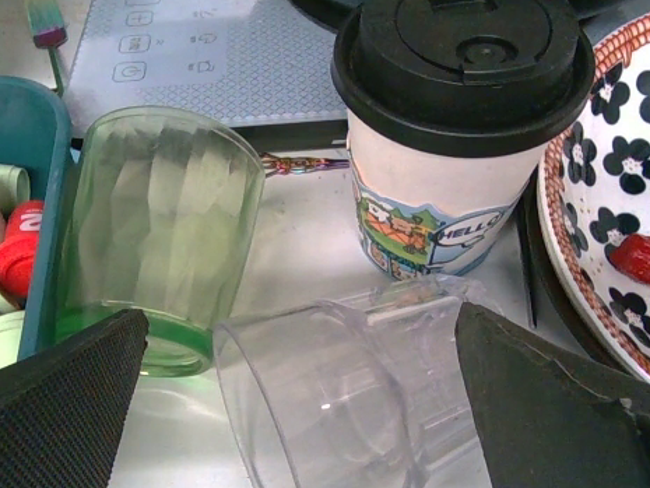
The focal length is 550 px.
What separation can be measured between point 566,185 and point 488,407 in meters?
0.135

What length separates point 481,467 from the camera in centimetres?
21.3

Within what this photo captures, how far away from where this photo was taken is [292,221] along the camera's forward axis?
28.1 centimetres

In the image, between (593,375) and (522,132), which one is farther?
(522,132)

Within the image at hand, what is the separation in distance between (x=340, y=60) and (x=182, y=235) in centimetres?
8.5

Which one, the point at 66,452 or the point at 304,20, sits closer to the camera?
the point at 66,452

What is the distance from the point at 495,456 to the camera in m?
0.121

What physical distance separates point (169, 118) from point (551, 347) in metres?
0.169

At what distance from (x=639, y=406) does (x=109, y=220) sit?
178 millimetres

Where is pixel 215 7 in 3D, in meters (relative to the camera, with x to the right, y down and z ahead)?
(-0.064, -0.139, 0.322)

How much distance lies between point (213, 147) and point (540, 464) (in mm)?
169

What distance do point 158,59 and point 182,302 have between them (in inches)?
6.21

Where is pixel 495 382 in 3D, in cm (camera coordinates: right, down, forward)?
(3.7, 3.0, 12.1)

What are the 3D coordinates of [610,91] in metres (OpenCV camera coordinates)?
(0.125, -0.067, 0.246)

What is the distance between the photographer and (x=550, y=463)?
9.5 cm

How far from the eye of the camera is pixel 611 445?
7.7 cm

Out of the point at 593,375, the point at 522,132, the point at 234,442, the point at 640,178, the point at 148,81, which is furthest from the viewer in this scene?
the point at 148,81

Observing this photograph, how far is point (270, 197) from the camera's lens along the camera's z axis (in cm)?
28.9

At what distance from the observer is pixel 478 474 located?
212 millimetres

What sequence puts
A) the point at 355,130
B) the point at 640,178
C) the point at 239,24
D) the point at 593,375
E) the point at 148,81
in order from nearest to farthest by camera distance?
the point at 593,375
the point at 355,130
the point at 640,178
the point at 148,81
the point at 239,24

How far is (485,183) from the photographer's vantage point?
0.193 meters

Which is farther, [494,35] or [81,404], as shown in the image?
[494,35]

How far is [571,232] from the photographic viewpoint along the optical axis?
0.718 feet
